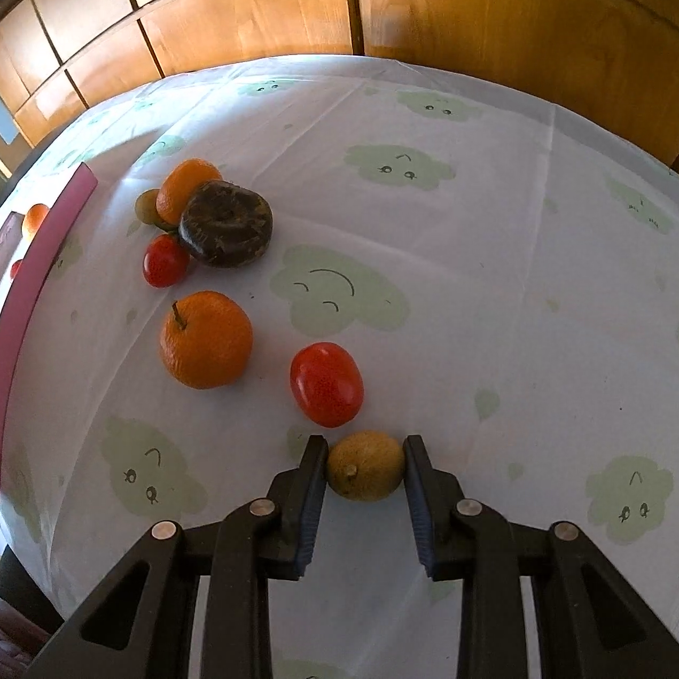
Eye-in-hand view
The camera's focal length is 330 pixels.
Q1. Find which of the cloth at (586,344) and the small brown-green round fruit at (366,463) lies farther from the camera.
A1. The cloth.

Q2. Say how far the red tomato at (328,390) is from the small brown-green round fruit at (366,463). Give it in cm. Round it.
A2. Approx. 3cm.

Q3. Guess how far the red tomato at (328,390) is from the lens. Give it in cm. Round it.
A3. Approx. 11cm.

